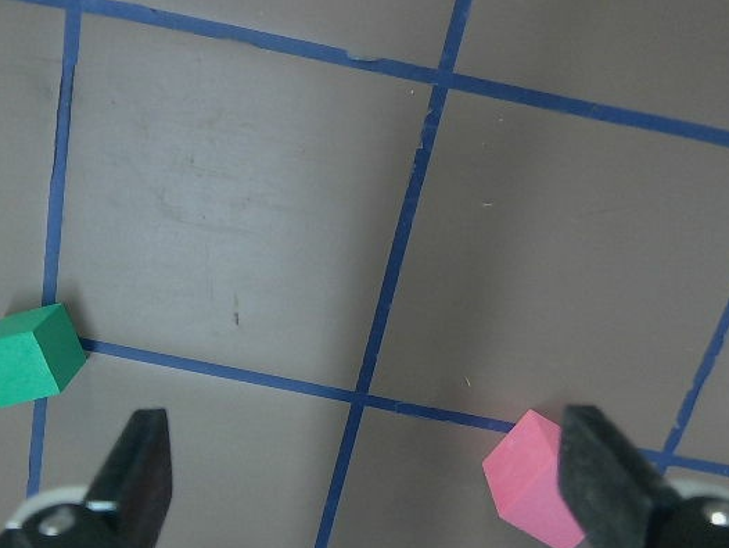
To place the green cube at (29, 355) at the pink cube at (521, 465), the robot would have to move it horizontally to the right in the image.
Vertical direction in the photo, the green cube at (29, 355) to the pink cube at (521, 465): down.
